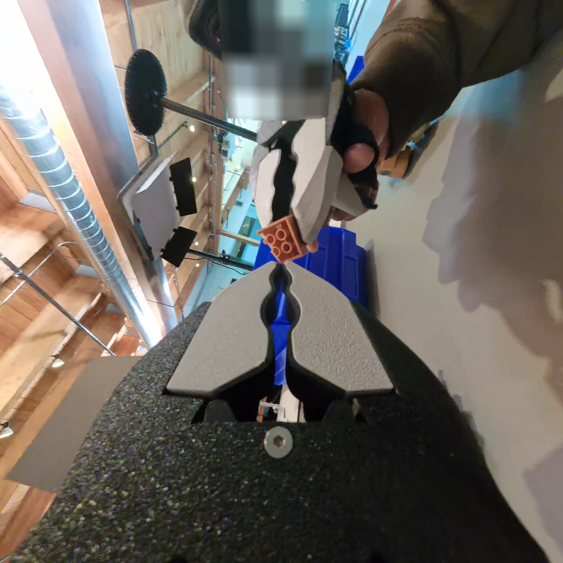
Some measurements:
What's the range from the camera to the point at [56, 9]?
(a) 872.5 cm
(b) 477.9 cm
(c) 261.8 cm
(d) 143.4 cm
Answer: d
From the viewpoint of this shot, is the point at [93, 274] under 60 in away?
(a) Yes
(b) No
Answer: b
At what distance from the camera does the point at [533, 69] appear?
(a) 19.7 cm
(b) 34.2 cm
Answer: a
